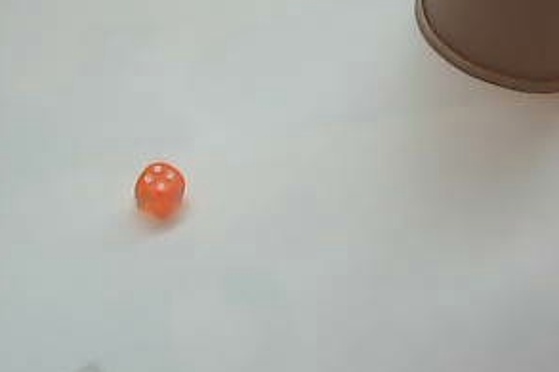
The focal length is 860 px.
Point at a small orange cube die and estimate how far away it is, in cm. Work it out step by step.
Position in the image: (161, 182)
Edges: (160, 163), (160, 218)
Size in pixels = 218 - 163 = 55 px
True size ≈ 1.7 cm
Depth = focal length × true size / size in pixels = 860 × 1.7 / 55 = 26.6 cm
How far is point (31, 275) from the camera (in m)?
0.250
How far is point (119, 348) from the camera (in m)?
0.234
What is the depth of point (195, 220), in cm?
26.3
